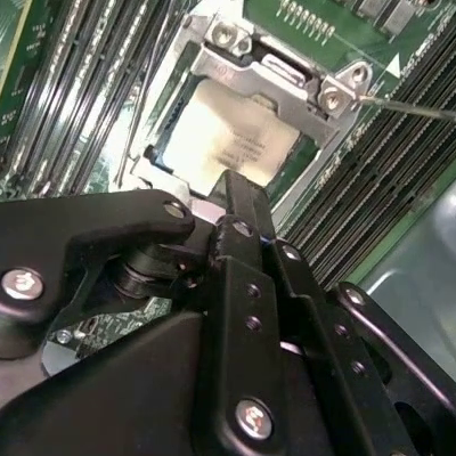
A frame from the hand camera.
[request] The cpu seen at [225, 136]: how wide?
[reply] I'd put it at 44 mm.
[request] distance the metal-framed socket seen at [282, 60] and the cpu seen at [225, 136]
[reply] My estimate is 34 mm.
